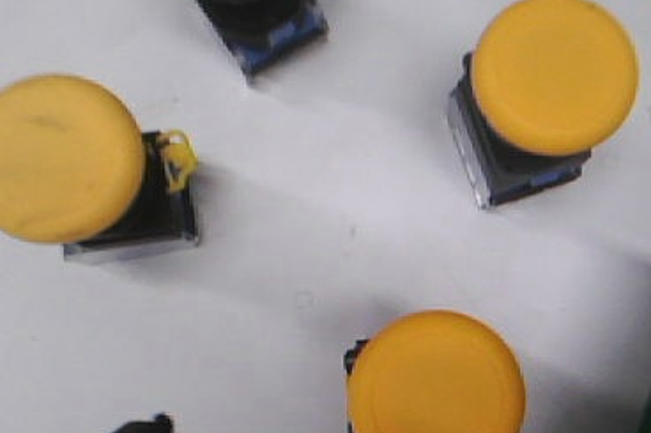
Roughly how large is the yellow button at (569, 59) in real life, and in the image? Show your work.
Actual size ≈ 3.8 cm
Edges: (497, 132), (613, 16)
Size in pixels = √((613 − 497)² + (132 − 16)²) = 164 px
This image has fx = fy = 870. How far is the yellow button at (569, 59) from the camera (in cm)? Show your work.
Depth = focal length × actual size ÷ size in pixels = 870 × 3.8 ÷ 164 = 20.2 cm
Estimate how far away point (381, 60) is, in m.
0.272
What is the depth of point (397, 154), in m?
0.269
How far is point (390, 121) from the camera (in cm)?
27.0
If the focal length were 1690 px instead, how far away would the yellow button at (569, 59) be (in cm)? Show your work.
Depth = focal length × actual size ÷ size in pixels = 1690 × 3.8 ÷ 164 = 39.2 cm
